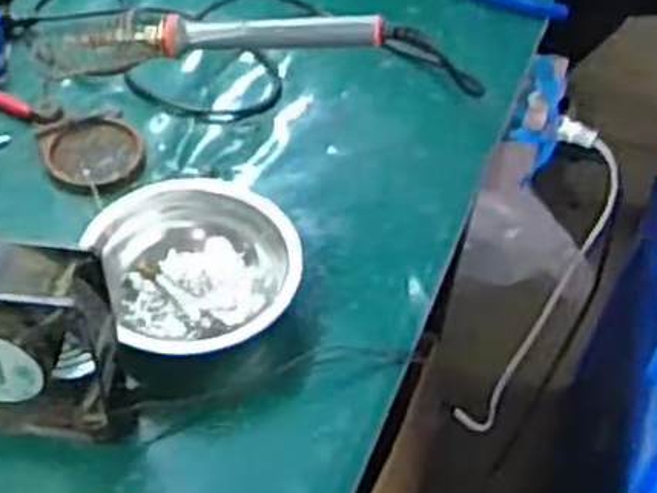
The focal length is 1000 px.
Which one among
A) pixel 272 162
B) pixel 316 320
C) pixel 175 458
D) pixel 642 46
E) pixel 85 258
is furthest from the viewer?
pixel 642 46

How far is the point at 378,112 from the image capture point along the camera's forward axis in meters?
0.72

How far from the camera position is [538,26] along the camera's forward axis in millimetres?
791

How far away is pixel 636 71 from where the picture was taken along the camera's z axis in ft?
5.48

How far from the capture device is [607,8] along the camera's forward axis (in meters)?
1.44

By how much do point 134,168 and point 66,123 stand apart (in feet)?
0.21

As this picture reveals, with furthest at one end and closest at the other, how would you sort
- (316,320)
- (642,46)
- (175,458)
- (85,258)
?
(642,46) → (316,320) → (175,458) → (85,258)

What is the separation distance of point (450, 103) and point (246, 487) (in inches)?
12.86

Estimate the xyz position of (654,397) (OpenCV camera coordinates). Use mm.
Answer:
(277, 129, 896)

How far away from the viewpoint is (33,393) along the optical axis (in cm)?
50.1

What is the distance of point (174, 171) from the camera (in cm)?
67.9

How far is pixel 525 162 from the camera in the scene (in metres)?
0.80

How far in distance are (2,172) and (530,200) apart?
752mm

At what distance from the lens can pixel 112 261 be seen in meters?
0.59

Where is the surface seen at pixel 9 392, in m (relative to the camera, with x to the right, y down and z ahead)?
(-0.166, 0.076, 0.505)

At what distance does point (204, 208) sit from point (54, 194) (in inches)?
4.70

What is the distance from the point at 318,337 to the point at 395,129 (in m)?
0.19

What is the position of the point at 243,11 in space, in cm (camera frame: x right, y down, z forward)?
(-6.8, -18.7, 79.5)

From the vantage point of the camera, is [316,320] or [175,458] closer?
[175,458]

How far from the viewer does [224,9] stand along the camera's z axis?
2.610 feet

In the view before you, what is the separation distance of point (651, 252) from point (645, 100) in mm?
638

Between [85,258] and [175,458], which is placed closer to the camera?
[85,258]

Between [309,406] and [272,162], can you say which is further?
[272,162]
